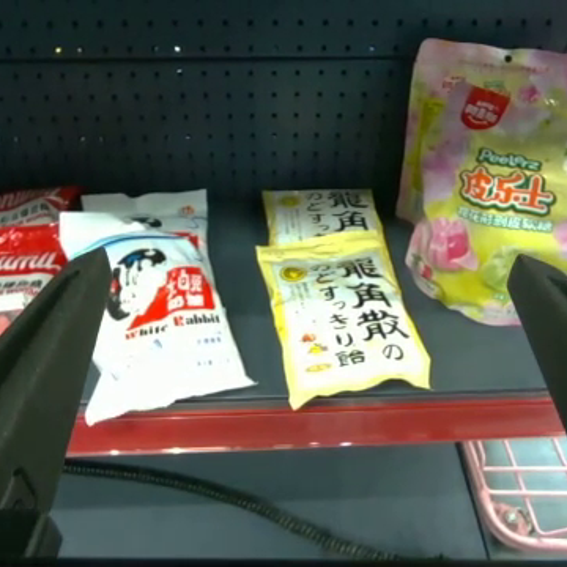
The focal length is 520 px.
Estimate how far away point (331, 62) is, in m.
0.489
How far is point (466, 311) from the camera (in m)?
0.479
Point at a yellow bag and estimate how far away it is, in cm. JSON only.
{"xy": [350, 340], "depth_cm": 43.4}
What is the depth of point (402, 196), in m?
0.552
